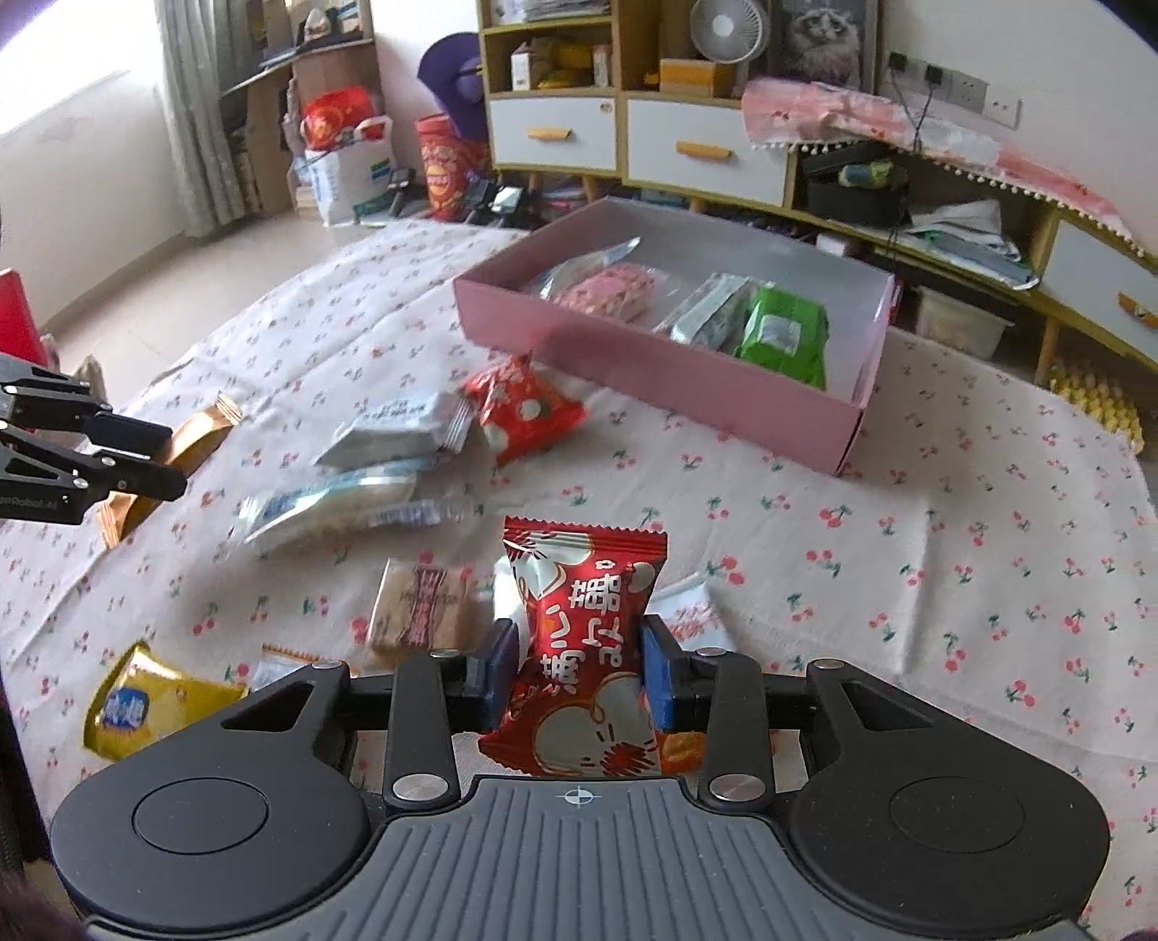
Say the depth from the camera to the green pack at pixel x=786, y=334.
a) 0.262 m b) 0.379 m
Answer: a
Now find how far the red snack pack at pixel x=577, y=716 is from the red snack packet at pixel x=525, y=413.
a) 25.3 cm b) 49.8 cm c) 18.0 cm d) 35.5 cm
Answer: c
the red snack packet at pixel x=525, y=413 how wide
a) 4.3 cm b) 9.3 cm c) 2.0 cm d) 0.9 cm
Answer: a
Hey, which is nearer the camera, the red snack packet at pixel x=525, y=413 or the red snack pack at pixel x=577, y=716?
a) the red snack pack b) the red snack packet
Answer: a
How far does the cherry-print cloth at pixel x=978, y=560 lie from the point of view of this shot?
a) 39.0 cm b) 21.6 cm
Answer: b
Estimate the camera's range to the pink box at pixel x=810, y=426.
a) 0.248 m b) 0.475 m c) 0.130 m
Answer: a
